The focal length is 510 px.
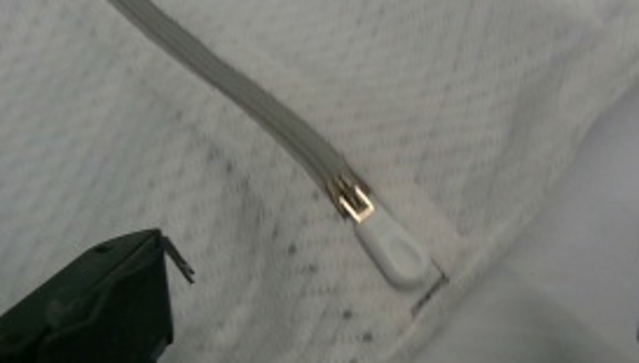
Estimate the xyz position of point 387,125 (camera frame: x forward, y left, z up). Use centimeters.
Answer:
(14.3, -1.9, 1.6)

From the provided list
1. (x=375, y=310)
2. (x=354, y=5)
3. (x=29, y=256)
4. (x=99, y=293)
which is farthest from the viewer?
(x=354, y=5)

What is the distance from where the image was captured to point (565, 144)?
0.135 metres

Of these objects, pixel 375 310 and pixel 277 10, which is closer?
pixel 375 310

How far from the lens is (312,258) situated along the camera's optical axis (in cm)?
11.4

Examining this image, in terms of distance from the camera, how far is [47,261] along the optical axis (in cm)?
12.9

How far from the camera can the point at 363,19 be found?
0.164m

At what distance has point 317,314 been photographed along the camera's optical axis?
108 mm

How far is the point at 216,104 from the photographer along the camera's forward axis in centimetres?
15.1

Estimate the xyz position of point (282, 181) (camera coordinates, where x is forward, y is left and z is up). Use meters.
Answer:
(0.131, 0.009, 0.000)

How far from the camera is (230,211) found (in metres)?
0.134

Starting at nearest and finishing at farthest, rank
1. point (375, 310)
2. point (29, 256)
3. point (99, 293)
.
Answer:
point (99, 293) < point (375, 310) < point (29, 256)

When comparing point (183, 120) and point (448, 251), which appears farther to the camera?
point (183, 120)

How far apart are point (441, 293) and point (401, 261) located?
14 mm

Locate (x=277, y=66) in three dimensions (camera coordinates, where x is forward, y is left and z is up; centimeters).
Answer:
(15.9, 1.2, 3.5)

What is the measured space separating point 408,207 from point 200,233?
5.4 centimetres

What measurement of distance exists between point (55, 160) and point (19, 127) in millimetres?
17

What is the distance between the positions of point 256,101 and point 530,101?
0.256 ft

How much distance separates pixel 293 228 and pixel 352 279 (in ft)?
0.062

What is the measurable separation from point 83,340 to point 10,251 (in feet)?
0.297

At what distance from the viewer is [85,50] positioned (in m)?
0.170

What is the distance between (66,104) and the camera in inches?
6.40

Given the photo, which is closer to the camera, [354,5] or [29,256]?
[29,256]
